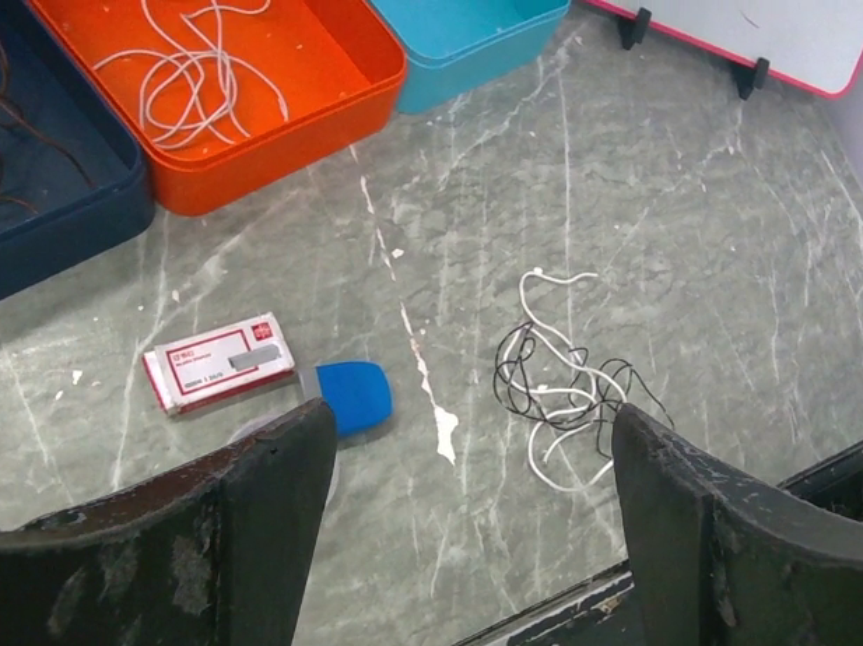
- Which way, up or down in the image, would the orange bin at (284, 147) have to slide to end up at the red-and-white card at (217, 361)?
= down
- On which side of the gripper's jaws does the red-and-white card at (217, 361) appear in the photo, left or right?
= left
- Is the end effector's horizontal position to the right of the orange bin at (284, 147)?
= yep
